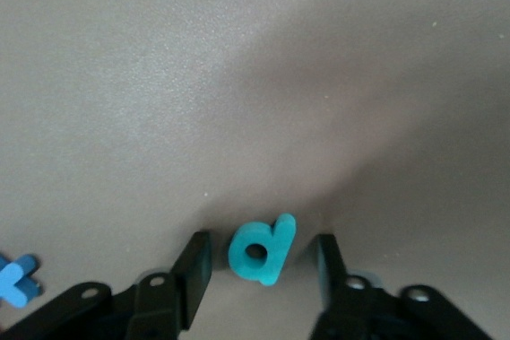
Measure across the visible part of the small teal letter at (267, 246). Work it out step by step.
Actual size ≈ 2.4 cm
Opposite edges: (234, 233), (287, 254)
Apparent size = √((287 − 234)² + (254 − 233)²) = 57 px
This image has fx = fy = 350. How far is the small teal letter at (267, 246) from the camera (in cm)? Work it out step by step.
Depth = focal length × actual size ÷ apparent size = 350 × 2.4 ÷ 57 = 14.7 cm
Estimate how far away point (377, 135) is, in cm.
14.4
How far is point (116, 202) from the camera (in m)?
0.156
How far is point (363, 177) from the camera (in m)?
0.148
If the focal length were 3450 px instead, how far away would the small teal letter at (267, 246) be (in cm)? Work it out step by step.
Depth = focal length × actual size ÷ apparent size = 3450 × 2.4 ÷ 57 = 145.3 cm
